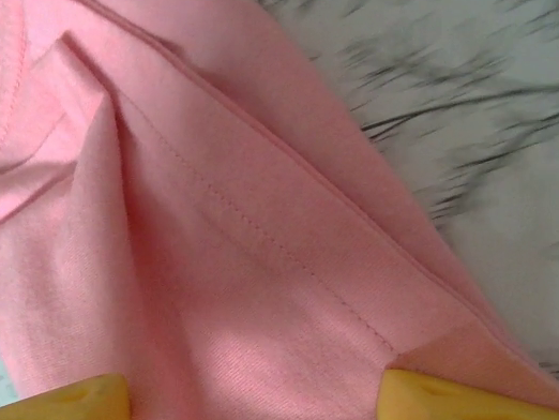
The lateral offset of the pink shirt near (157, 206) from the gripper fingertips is 3 centimeters left.
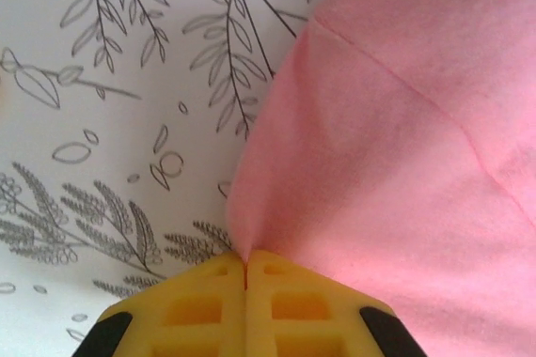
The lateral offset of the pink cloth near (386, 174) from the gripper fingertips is 3 centimeters right.
